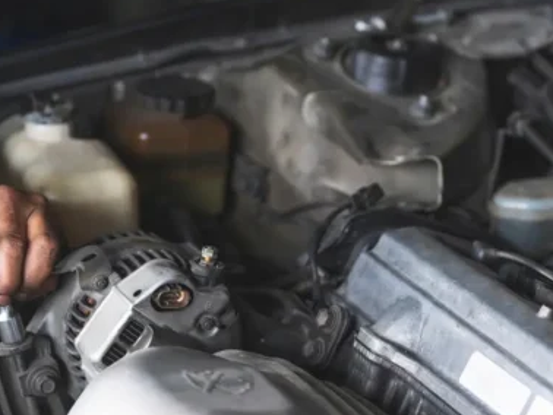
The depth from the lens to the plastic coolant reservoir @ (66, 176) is 1.77 meters.
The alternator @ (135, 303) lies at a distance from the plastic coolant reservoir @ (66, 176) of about 0.20 meters.
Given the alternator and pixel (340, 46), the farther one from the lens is pixel (340, 46).
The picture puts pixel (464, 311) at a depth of 1.57 meters.
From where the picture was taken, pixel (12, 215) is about 1.66 meters away.
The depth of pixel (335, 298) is 1.70 meters.
